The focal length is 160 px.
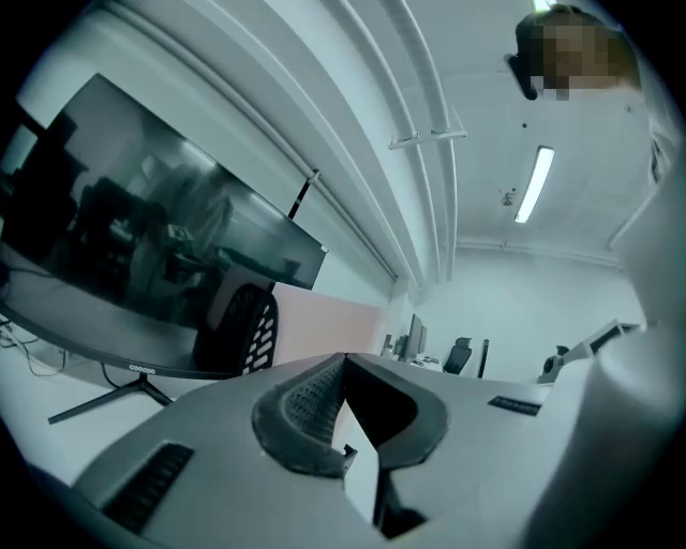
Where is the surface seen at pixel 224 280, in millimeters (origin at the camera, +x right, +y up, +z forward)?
(-202, -11, 238)

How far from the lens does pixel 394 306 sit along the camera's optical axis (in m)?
2.09

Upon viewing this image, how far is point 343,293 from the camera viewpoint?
1248mm

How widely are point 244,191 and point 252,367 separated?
30.5 centimetres

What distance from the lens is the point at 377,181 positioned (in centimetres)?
104.8

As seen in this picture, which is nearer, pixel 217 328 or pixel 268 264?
pixel 217 328

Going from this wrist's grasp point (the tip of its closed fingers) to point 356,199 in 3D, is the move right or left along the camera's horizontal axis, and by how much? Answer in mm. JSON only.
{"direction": "right", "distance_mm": 77}

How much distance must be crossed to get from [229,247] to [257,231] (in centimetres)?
6.0

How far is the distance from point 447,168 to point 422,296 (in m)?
2.50

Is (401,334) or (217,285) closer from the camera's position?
(217,285)

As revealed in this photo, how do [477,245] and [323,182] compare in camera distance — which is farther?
[477,245]

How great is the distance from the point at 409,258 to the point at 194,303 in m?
2.13

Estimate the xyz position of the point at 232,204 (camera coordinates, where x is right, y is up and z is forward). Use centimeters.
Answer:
(-18.7, 11.7, 22.7)

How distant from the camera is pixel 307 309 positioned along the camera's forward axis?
21.9cm

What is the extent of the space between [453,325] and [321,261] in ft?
9.51

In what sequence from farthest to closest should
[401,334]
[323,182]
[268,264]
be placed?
1. [401,334]
2. [323,182]
3. [268,264]

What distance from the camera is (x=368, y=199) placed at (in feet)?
3.37

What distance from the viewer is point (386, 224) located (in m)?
1.30

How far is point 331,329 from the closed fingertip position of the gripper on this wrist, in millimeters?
78

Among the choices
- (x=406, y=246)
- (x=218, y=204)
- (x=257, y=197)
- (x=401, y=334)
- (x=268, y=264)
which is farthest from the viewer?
(x=401, y=334)

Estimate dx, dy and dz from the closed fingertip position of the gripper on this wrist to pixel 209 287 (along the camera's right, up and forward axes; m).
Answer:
(-0.225, 0.031, 0.108)

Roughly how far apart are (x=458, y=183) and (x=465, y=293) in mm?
1824

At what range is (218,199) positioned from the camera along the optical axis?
206 mm

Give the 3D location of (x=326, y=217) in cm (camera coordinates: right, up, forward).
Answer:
(-11.3, 37.2, 102.1)

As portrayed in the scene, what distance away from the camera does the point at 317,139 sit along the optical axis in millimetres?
660

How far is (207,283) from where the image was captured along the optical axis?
21.4 cm

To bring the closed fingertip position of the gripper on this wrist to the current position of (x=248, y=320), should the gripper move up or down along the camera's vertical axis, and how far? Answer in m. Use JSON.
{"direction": "down", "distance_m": 0.036}
